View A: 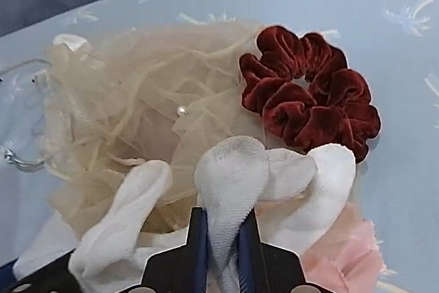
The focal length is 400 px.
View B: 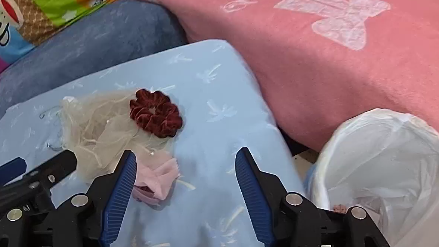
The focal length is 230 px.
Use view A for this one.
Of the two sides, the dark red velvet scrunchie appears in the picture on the right.
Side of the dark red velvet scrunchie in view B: left.
